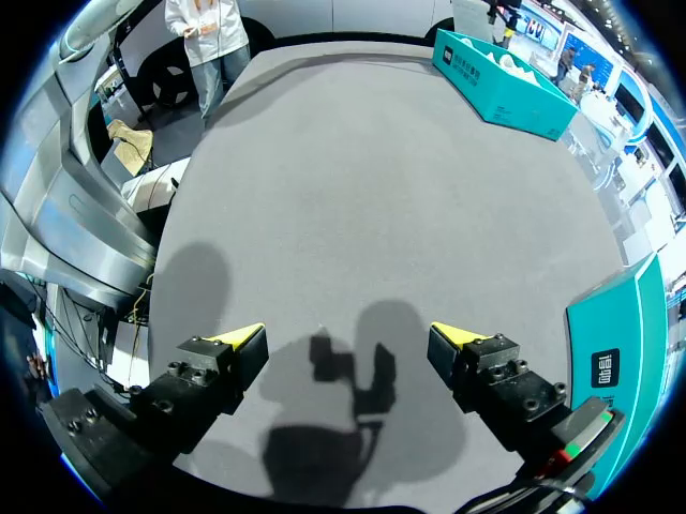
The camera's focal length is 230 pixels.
Less than 700 mm from the camera: is that where point <347, 177> is?
Answer: Yes.
Straight-line distance, point <526, 291> to point <478, 236> (mm)? Leave out the unit.
Answer: 106
Depth to point <388, 407>, please. I need it in mm. Leave out the unit.
Answer: 187
